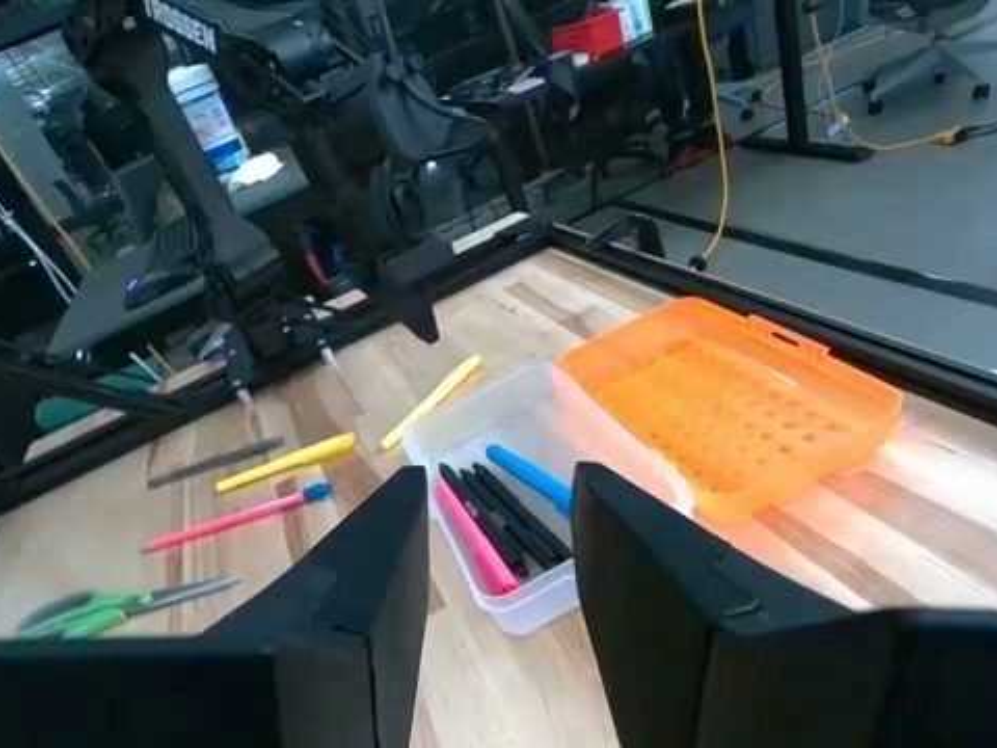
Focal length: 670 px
How much do the fingers need to go left or right to get in line with the blue pen at x=505, y=458?
A. left: 4.1cm
B. right: 4.1cm
Answer: B
left/right + up/down from the tool axis to the black pen at x=509, y=551
A. right: 3.6cm, down: 19.2cm
B. left: 3.6cm, down: 19.2cm
C. right: 3.6cm, up: 19.2cm
D. left: 3.6cm, up: 19.2cm
Answer: A
How far should the end effector advance along its axis to be level with the blue pen at x=505, y=458?
A. 130.1cm
B. 33.3cm
C. 65.8cm
Answer: B
From the camera, how far is the black pen at x=509, y=551?
A. 73.6cm
B. 41.2cm
Answer: B
